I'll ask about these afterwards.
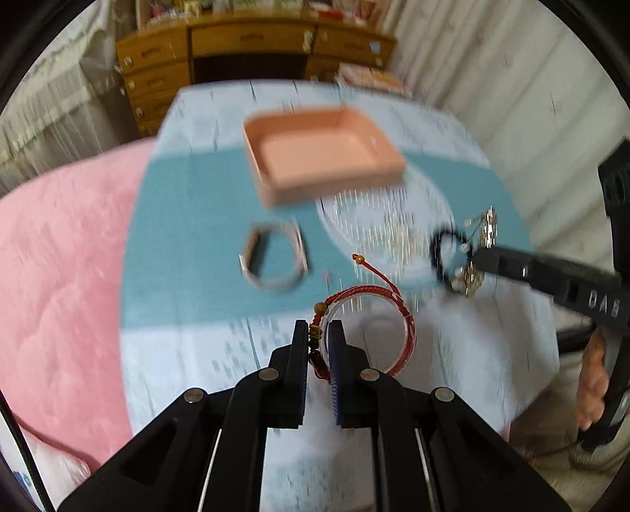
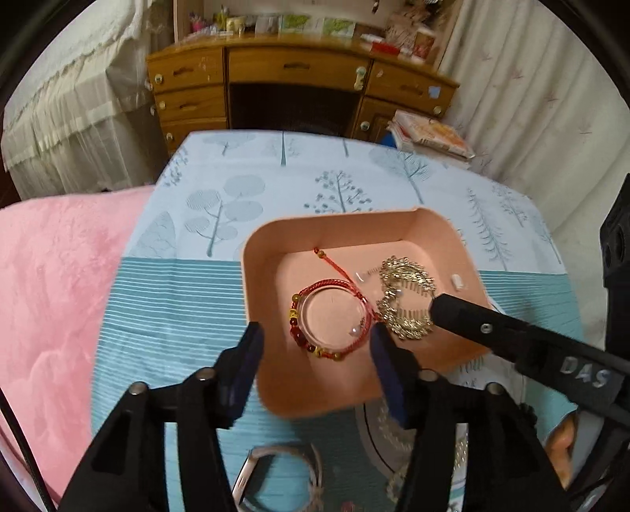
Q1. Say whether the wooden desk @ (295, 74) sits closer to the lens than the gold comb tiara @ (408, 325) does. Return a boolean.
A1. false

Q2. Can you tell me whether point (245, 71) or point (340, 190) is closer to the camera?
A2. point (340, 190)

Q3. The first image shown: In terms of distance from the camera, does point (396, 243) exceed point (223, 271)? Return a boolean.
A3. true

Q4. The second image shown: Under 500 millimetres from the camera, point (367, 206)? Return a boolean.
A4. true

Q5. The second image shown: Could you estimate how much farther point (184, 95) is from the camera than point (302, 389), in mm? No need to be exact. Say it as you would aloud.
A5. five hundred three millimetres

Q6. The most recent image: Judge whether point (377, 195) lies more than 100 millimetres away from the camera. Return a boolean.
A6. true

